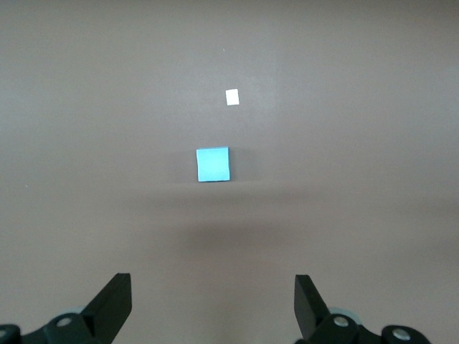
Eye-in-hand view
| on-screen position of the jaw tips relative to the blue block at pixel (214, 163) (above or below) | below |
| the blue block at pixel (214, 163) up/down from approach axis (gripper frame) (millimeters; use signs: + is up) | 51 |
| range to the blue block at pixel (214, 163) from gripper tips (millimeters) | 383 |
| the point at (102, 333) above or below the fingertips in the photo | below |
